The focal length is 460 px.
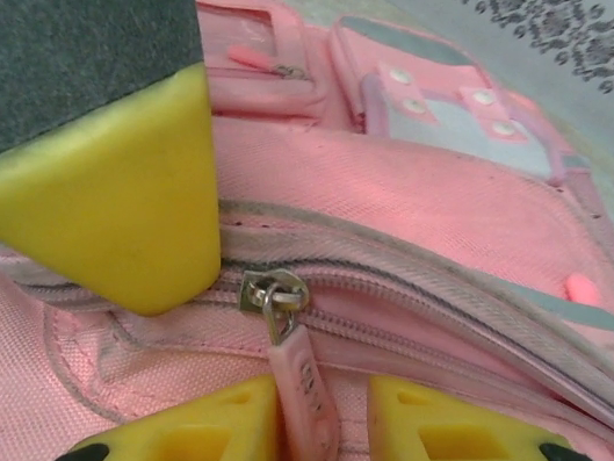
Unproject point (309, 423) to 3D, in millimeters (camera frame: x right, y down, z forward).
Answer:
(0, 35, 82)

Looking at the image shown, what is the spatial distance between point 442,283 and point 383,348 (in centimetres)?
1.9

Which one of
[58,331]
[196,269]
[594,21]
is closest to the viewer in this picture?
[196,269]

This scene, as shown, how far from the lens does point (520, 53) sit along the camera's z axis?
53.6 cm

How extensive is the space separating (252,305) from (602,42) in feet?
1.837

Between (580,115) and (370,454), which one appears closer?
(370,454)

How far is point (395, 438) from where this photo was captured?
6.7cm

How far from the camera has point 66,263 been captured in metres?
0.062

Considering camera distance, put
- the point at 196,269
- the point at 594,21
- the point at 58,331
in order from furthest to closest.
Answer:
the point at 594,21 > the point at 58,331 > the point at 196,269

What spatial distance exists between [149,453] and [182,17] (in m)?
0.058

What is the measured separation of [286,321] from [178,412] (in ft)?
0.076

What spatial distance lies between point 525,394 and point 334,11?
0.506 metres

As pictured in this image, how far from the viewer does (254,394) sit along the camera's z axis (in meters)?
0.081

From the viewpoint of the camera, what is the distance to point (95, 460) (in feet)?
0.202

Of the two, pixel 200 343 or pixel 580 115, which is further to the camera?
pixel 580 115

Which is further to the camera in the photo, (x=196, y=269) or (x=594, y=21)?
(x=594, y=21)

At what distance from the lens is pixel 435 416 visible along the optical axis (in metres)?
0.072

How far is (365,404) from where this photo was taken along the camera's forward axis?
0.306 feet

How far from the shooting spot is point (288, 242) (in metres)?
0.083

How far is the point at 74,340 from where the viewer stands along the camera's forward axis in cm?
9.8

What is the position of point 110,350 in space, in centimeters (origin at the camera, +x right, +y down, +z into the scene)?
(-4.0, 2.4, 9.4)

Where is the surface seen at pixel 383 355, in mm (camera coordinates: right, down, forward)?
(16, 26, 93)
